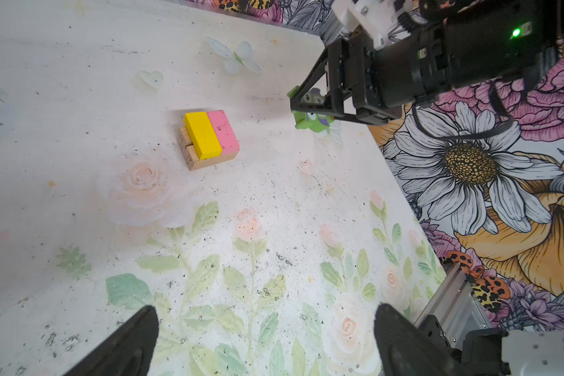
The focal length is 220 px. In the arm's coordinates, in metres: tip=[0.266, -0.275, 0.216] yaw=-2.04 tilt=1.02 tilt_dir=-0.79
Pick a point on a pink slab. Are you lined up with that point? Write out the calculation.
Pink slab: at (224, 131)
Going straight down, the gripper lands at: (182, 318)
Gap right in the image: about 0.013 m
Gap up in the image: about 0.221 m
Image right, in the arm's axes = (cos(yaw), sin(yaw)) = (cos(-2.04), sin(-2.04)) = (-0.452, -0.892)
Image up, in the arm's axes = (-sin(yaw), cos(yaw)) = (0.892, -0.452)
Move = gap right * image right + gap up * image up = 0.013 * (-0.452, -0.892) + 0.221 * (0.892, -0.452) = (0.191, -0.111) m
New position = tip + move = (0.266, -0.275) + (0.191, -0.111) = (0.457, -0.386) m
Distance to move = sqrt(0.191^2 + (-0.111)^2) = 0.221 m
Lined up (within 0.02 m)? 0.221 >= 0.02, so no
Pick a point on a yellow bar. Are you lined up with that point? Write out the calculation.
Yellow bar: at (201, 134)
Going straight down, the gripper lands at: (182, 318)
Gap right in the image: about -0.017 m (as if seen from straight overhead; perspective puts the point's pixel right of the landing spot)
Gap up in the image: about 0.203 m
Image right, in the arm's axes = (cos(yaw), sin(yaw)) = (cos(-2.04), sin(-2.04)) = (-0.452, -0.892)
Image up, in the arm's axes = (-sin(yaw), cos(yaw)) = (0.892, -0.452)
Move = gap right * image right + gap up * image up = -0.017 * (-0.452, -0.892) + 0.203 * (0.892, -0.452) = (0.189, -0.077) m
New position = tip + move = (0.266, -0.275) + (0.189, -0.077) = (0.455, -0.352) m
Distance to move = sqrt(0.189^2 + (-0.077)^2) = 0.204 m
Lined up (within 0.02 m)? 0.204 >= 0.02, so no
